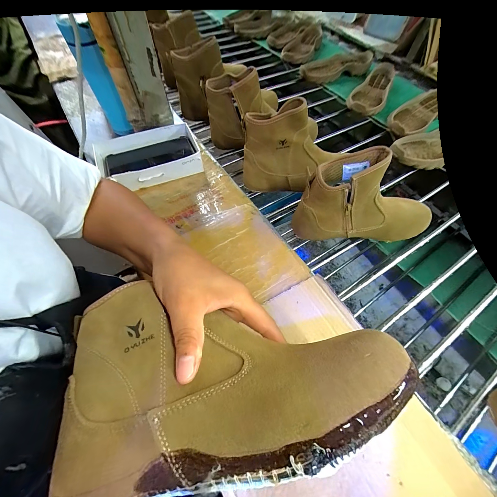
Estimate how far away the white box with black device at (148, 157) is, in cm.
44.6
